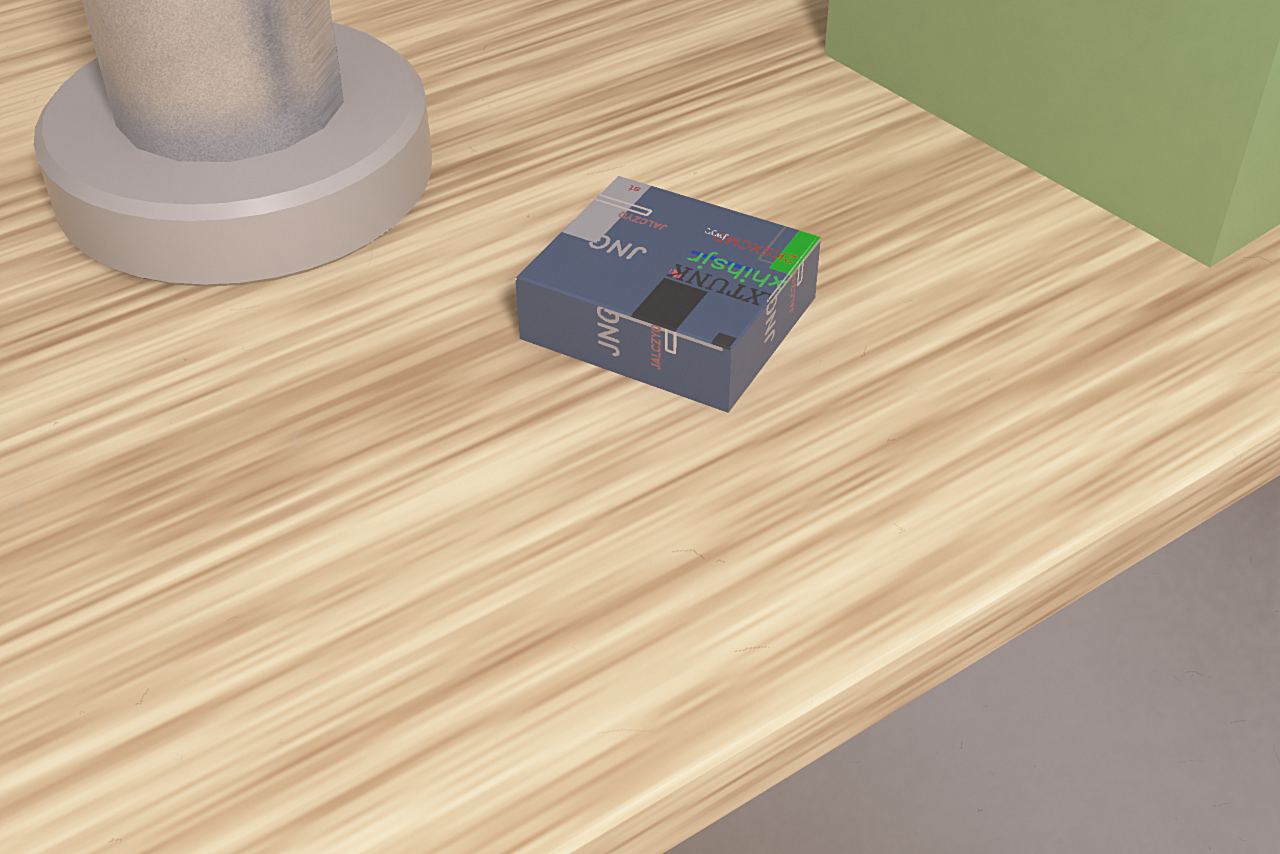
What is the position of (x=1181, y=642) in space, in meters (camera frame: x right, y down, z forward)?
(0.512, 0.204, 1.442)

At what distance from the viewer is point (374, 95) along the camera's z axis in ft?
1.882

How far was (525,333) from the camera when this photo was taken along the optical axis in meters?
0.517

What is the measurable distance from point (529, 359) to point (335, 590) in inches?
4.51

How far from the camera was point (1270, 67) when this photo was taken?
1.627 feet

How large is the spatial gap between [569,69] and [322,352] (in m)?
0.205

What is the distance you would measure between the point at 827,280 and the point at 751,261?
0.158 feet

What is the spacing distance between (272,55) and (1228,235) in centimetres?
34.2

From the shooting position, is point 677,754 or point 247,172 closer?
point 677,754

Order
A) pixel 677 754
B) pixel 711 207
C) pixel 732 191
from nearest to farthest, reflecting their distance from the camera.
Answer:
pixel 677 754 → pixel 711 207 → pixel 732 191

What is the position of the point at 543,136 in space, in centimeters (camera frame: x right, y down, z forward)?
(-3.9, -11.7, 61.7)

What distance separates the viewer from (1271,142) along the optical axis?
0.527 meters

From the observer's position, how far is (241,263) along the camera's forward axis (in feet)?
1.753

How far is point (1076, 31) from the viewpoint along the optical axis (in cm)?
55.2

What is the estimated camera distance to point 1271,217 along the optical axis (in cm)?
56.1

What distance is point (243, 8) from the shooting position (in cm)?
50.7

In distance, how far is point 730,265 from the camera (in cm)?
50.6

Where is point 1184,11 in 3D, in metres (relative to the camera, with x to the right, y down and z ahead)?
(0.183, -0.140, 0.513)

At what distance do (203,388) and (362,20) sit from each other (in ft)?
0.833

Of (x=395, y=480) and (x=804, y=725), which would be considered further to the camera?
(x=395, y=480)

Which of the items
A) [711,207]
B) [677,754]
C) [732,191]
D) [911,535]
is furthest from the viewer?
[732,191]
